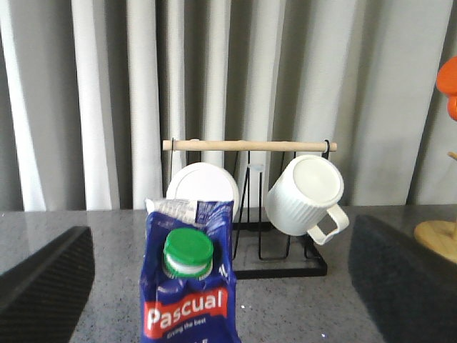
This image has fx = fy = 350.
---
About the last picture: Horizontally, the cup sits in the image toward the right.
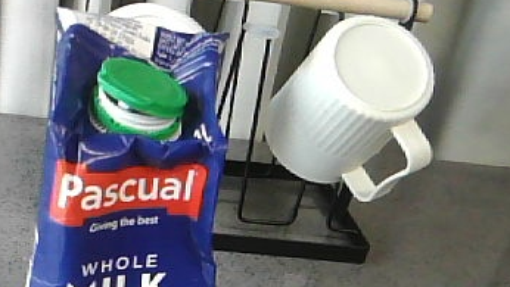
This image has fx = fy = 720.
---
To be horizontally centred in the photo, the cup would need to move left.
